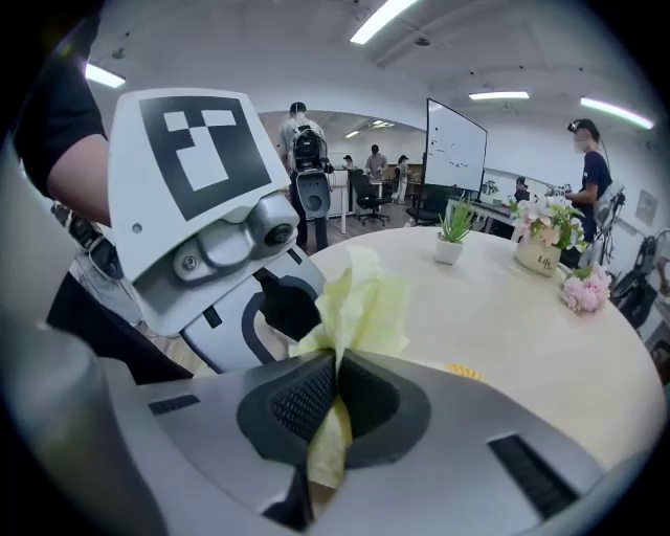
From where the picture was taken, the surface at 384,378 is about 0.065 m away.
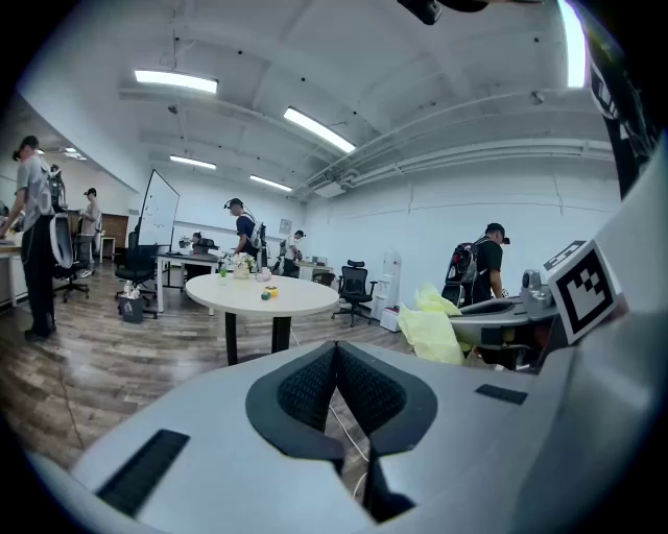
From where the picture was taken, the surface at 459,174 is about 2.179 m away.
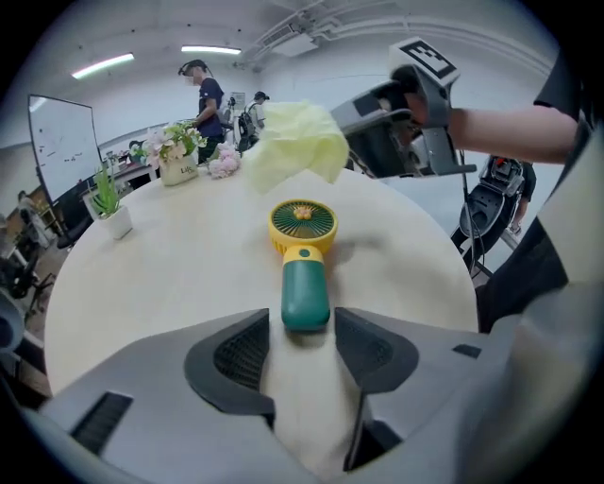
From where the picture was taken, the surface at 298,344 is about 0.096 m away.
